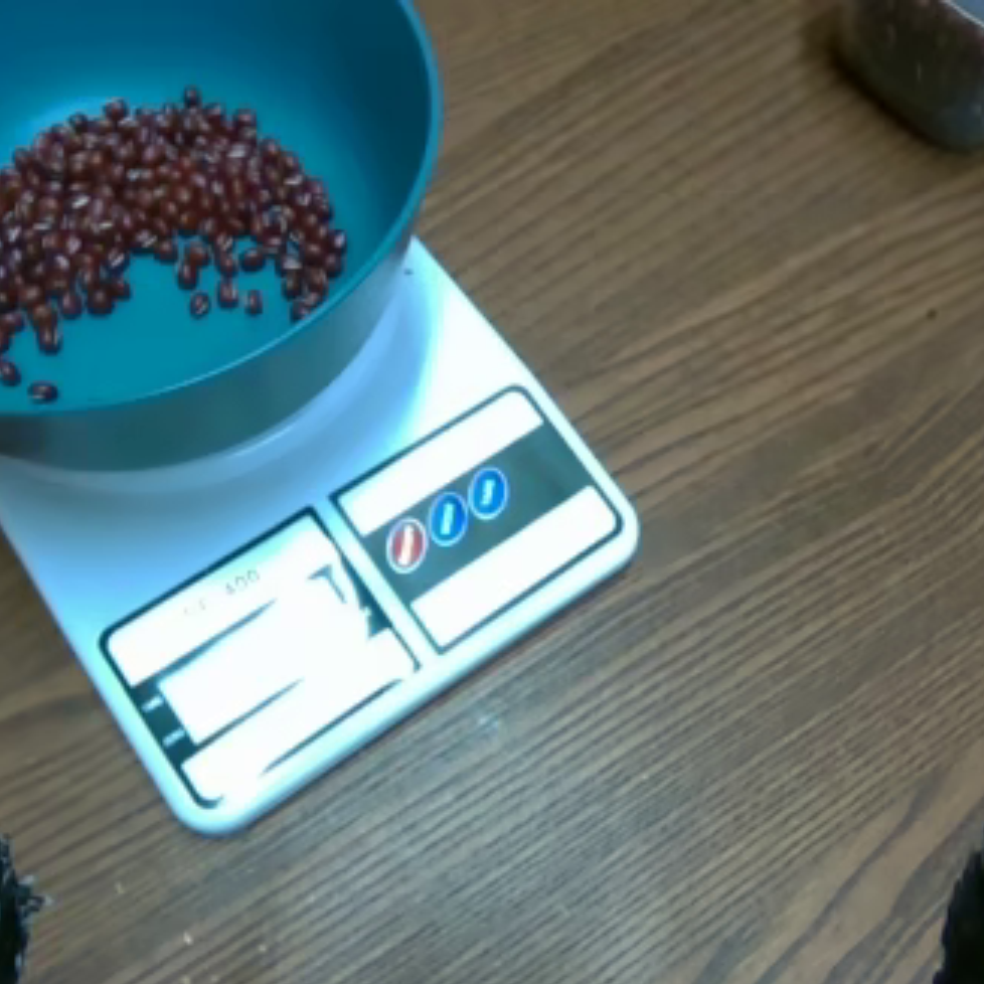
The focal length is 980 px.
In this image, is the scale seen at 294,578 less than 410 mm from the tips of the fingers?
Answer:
Yes
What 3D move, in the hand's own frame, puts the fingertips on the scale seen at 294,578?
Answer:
Left 57 mm, down 55 mm, forward 169 mm
